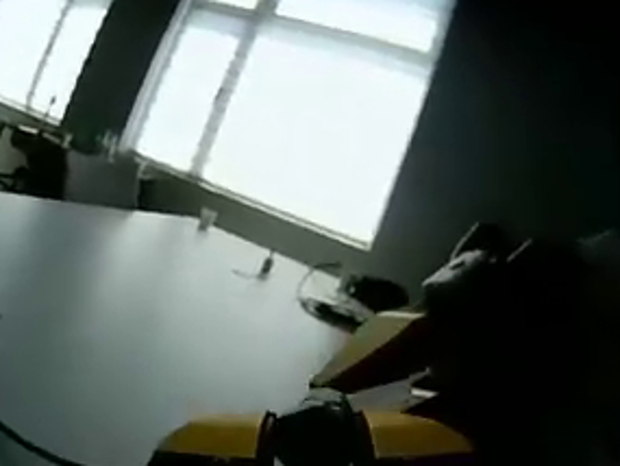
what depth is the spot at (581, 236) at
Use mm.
2106
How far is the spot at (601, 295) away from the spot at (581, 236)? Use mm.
2322
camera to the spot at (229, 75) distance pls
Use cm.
278.5
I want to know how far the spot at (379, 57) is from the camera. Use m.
2.524
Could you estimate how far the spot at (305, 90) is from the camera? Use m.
2.642
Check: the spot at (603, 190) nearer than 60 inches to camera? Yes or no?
no
